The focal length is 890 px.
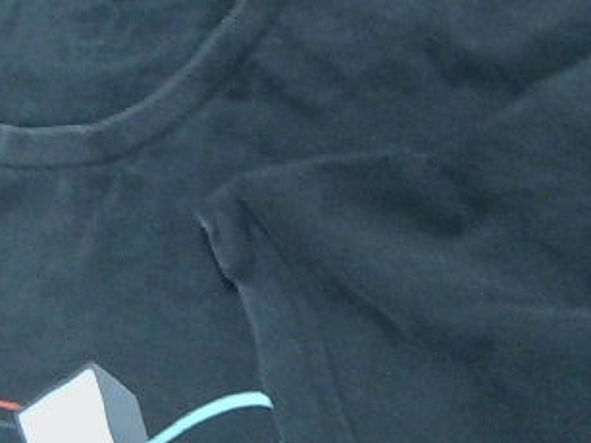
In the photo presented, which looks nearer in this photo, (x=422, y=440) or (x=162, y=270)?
(x=422, y=440)

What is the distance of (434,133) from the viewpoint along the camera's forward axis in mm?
295

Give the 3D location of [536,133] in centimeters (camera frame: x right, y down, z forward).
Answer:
(7.5, -2.7, 28.2)

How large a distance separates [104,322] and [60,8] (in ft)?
0.434

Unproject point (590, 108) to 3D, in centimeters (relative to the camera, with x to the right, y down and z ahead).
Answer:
(9.0, -3.4, 27.7)

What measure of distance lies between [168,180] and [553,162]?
134mm

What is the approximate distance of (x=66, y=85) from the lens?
0.351 m

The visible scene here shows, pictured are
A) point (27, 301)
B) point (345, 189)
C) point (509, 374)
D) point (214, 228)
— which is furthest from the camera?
point (27, 301)

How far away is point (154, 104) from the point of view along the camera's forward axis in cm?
32.9

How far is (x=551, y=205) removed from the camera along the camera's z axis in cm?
27.5

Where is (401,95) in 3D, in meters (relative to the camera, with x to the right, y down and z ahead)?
(0.035, -0.042, 0.301)

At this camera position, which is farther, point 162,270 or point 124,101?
point 124,101

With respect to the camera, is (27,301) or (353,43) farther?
(27,301)

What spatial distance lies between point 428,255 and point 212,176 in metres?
0.086

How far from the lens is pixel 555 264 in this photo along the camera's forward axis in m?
0.271

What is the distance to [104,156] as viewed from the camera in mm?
334

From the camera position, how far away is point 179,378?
308 mm

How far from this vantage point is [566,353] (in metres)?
0.245

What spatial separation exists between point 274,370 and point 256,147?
0.079m

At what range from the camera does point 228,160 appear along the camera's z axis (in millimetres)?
318

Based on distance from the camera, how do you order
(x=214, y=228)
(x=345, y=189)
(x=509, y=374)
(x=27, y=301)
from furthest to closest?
(x=27, y=301), (x=214, y=228), (x=345, y=189), (x=509, y=374)

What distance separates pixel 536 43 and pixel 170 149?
13.2cm

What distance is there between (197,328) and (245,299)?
21 millimetres
